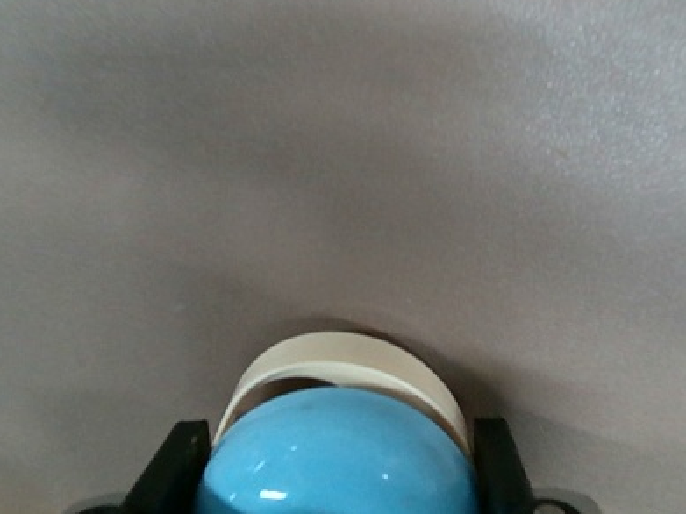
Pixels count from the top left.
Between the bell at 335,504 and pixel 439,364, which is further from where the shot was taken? For pixel 439,364 versus the bell at 335,504, the deeper object is pixel 439,364.
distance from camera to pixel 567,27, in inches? Looking through the camera, pixel 567,27 is about 5.3in away.
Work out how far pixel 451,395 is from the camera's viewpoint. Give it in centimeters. Pixel 451,395 lies at roughly 15.5cm from the camera.
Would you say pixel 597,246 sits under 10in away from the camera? yes
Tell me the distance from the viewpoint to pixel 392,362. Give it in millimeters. Looking through the camera, pixel 392,362 is about 148mm away.
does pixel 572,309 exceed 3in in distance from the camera yes
